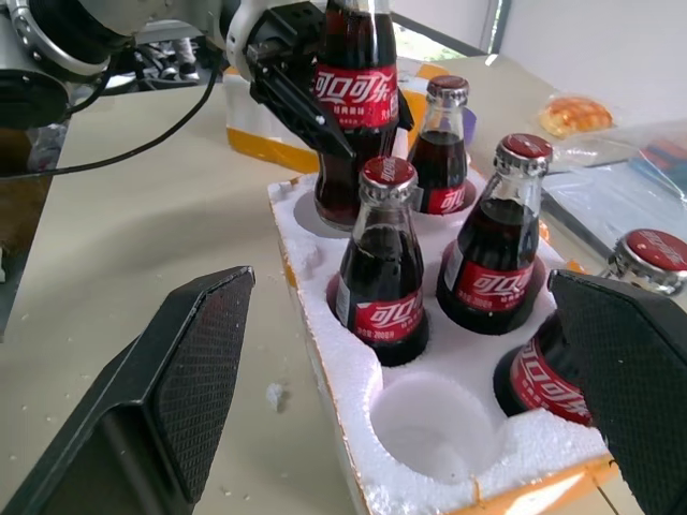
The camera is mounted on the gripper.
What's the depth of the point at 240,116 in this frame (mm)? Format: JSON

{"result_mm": 507}

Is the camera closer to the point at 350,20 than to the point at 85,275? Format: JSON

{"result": true}

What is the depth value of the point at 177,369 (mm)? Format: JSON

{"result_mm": 63}

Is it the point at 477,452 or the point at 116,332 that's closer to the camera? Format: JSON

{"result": "point at 477,452"}

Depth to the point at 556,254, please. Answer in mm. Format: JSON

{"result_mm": 275}

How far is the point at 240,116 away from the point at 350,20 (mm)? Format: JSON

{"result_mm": 307}

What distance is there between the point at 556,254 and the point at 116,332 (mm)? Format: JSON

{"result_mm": 348}

